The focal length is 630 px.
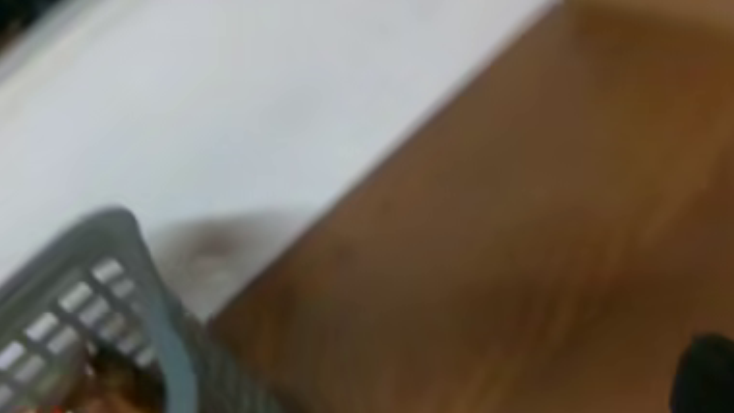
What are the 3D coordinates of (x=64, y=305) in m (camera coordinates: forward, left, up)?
(0.523, 0.257, -0.084)

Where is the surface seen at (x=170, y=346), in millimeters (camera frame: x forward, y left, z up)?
(346, 109, -77)

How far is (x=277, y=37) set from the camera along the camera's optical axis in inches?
27.02

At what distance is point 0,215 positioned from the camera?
62.9 cm

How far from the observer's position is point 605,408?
1.627ft

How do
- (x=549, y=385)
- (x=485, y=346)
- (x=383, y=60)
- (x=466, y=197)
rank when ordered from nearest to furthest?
(x=549, y=385) < (x=485, y=346) < (x=466, y=197) < (x=383, y=60)

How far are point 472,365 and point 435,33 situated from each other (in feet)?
1.36

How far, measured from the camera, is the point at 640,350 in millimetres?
509

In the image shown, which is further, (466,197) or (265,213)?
(265,213)

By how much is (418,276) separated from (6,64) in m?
0.47

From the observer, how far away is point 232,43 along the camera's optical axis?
66.5 cm

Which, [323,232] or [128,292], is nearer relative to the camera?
[128,292]

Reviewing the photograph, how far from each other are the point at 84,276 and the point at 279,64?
1.049ft

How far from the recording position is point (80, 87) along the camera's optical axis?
2.008 ft

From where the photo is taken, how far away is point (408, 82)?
2.606ft

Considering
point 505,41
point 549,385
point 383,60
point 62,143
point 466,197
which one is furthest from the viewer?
point 505,41

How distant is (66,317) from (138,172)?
203 millimetres

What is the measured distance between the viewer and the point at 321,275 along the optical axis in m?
0.75

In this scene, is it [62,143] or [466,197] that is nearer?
[62,143]

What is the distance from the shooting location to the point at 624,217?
0.59 meters

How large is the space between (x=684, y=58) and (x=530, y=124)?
17.0cm

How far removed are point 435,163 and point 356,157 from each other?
0.10 metres

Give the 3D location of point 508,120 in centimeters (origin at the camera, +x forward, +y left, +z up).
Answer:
(74.8, -16.7, 10.3)
